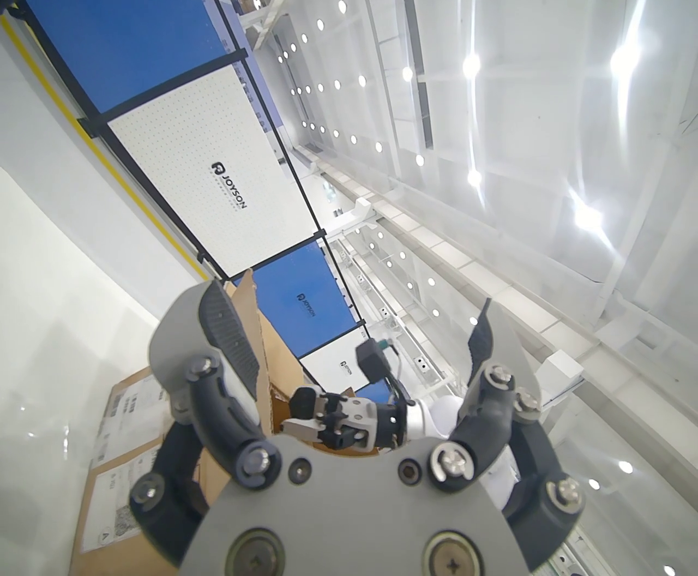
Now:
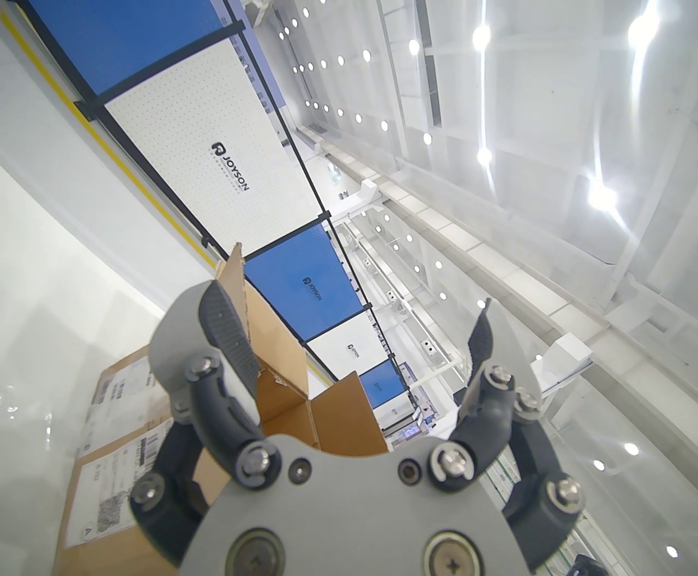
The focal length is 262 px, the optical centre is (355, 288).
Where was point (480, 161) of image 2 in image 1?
[471, 182]
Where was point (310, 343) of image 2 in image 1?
[302, 360]
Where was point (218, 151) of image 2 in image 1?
[217, 171]
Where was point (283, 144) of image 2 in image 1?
[280, 162]
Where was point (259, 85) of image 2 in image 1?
[257, 106]
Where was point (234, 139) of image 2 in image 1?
[233, 160]
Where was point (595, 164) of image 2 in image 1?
[579, 186]
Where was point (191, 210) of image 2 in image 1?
[188, 226]
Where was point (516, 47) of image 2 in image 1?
[504, 76]
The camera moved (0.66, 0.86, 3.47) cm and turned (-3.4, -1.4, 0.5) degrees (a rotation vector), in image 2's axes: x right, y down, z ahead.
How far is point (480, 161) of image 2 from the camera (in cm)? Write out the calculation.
Match in image 1: (471, 182)
Lens distortion: small
Corrected for the turn = (471, 182) rotated by (3.4, 1.4, -0.5) degrees = (481, 161)
Disparity in x = 481 - 480 = 1 px, too small to triangulate
Estimated depth ≈ 520.6 cm
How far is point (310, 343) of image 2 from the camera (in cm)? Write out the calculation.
Match in image 1: (302, 360)
Lens distortion: small
Corrected for the turn = (302, 360) rotated by (3.4, 1.4, -0.5) degrees = (310, 344)
Disparity in y = 344 - 343 = 1 px, too small to triangulate
Estimated depth ≈ 359.0 cm
